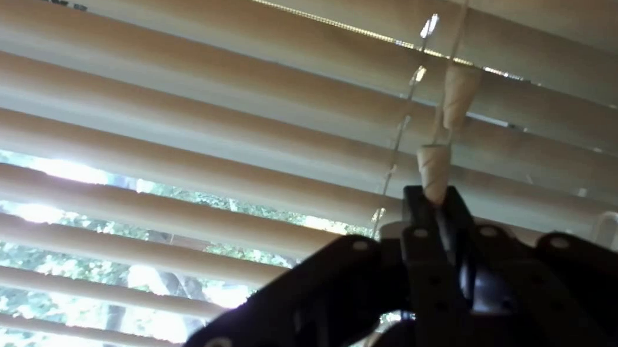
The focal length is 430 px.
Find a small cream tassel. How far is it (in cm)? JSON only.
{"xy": [433, 171], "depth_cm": 15.9}
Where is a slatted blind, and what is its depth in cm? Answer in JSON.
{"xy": [211, 148], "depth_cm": 17.4}
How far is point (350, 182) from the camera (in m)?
0.178
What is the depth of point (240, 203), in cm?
17.8
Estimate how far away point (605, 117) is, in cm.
17.7
